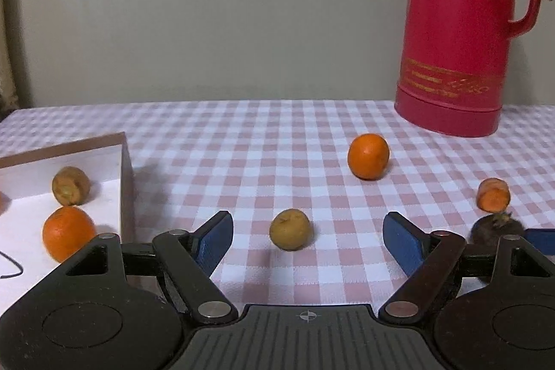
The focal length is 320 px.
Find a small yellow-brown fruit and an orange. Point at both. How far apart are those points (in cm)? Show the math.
Small yellow-brown fruit: at (291, 228), depth ≈ 19.2 cm
Orange: at (368, 161), depth ≈ 26.1 cm
Offset across the image ≈ 7.1 cm
Depth offset = 26.1 - 19.2 = 6.9 cm
Distance = √(offset across the image² + depth offset²) = √(7.1² + 6.9²) = 9.9 cm
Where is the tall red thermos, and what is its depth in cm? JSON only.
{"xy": [462, 15], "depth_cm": 30.4}
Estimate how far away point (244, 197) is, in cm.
24.9
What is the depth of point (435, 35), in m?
0.333
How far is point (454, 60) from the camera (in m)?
0.329
